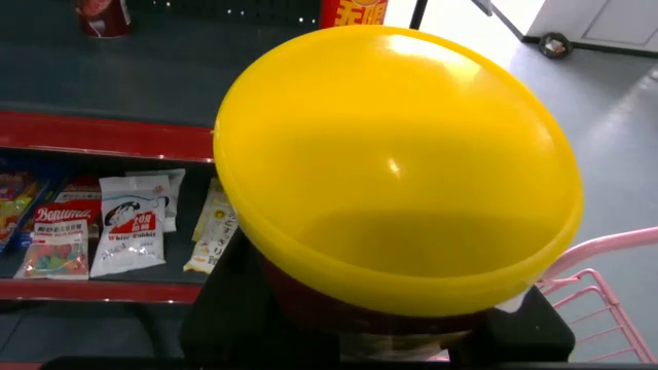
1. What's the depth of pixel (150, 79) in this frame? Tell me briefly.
Relative to the camera, pixel (150, 79) sits at a depth of 424 mm.
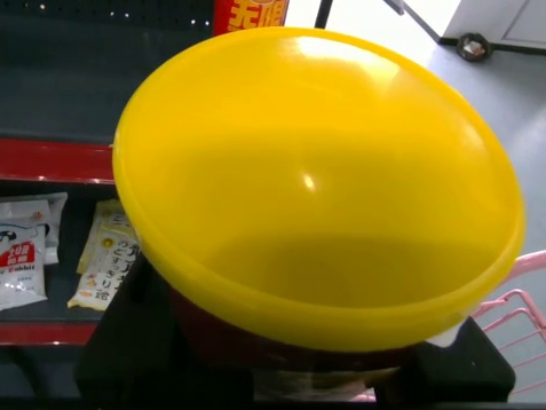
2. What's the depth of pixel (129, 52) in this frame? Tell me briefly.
Relative to the camera, pixel (129, 52) sits at a depth of 497 mm.
